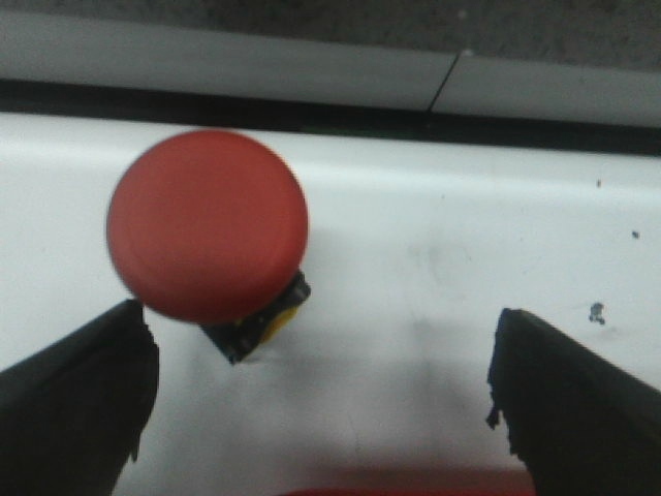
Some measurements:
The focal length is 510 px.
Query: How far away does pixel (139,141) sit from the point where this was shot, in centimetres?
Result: about 18.5 centimetres
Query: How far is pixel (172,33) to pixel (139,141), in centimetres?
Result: about 4.7 centimetres
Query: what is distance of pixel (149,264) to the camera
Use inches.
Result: about 3.7 inches
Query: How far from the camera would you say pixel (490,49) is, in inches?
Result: about 5.7 inches
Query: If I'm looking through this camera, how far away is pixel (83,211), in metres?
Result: about 0.174 metres
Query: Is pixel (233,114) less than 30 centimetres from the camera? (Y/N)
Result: Y
